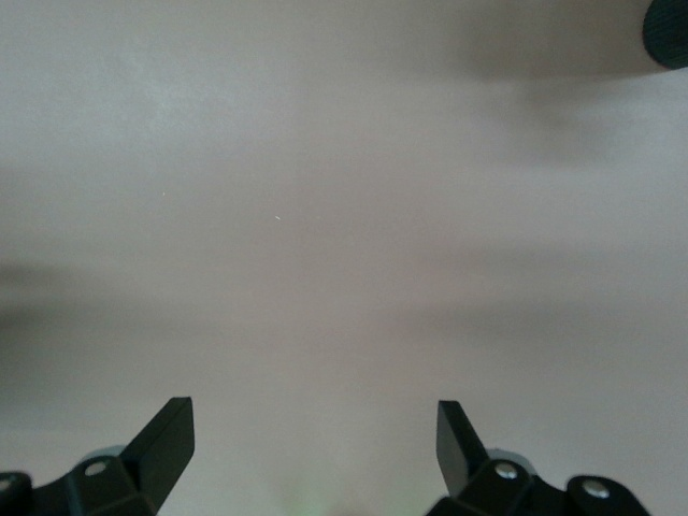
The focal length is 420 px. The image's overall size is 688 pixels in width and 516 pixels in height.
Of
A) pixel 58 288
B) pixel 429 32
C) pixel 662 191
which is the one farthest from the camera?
pixel 58 288

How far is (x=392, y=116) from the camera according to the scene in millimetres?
511

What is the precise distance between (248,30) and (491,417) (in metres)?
0.615

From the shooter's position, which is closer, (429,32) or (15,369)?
(429,32)

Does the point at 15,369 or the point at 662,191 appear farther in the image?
the point at 15,369

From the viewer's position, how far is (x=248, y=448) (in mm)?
630

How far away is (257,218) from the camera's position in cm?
54.4

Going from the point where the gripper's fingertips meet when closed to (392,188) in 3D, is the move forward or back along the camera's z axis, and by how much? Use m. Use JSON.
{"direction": "forward", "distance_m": 0.368}

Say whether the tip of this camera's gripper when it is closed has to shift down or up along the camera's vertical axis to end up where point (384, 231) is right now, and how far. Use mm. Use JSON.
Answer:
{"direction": "up", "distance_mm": 96}

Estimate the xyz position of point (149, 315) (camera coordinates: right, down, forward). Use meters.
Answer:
(-0.275, 0.078, 0.579)

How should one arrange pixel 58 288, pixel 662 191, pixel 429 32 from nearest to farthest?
pixel 429 32
pixel 662 191
pixel 58 288

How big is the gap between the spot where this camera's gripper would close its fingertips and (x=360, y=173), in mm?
402

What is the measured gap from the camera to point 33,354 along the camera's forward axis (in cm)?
59.6

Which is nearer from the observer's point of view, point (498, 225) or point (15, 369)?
point (498, 225)

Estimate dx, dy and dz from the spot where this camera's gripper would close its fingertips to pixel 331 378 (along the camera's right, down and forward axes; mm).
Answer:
(-11, 112, 435)

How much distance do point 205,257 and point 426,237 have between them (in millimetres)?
295

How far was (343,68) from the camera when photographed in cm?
49.8

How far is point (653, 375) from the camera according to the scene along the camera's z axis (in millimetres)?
590

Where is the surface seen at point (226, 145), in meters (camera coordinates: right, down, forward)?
(-0.151, -0.143, 0.522)

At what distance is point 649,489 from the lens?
25.00 inches

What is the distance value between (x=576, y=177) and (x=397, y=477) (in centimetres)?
50.3

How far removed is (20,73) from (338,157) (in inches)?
15.75

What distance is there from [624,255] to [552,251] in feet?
0.318

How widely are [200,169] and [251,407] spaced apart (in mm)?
348

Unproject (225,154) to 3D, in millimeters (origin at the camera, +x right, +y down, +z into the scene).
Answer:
(-153, -133, 524)

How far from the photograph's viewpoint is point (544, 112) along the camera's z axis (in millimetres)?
507

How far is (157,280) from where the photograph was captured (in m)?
0.566
